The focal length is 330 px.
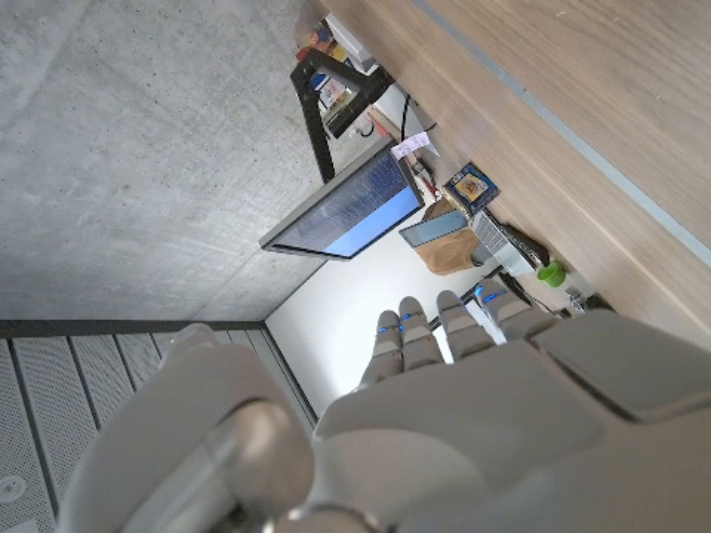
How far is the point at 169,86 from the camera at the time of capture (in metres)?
1.051

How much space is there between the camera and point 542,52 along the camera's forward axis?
11.01 inches

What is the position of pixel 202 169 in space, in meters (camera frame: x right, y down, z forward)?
(-0.628, -0.362, 1.345)

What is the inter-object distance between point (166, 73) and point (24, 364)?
115.3 centimetres

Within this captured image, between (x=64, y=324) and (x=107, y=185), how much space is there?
73.4 cm

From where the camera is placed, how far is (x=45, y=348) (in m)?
1.318

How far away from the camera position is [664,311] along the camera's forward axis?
39.8cm

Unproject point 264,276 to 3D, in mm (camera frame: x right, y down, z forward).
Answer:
(-635, 65, 2263)

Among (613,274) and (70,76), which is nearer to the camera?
(613,274)

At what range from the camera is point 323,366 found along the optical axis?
2488 mm

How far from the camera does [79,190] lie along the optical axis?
1094mm

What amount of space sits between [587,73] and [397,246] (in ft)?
7.217

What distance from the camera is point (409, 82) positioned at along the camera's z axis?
62.7 centimetres

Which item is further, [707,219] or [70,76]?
[70,76]

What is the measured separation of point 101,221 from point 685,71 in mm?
1545

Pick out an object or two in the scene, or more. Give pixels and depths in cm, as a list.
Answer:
- monitor (336,215): 85.5 cm

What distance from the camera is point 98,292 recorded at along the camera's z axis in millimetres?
1467

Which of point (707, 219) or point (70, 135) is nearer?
point (707, 219)
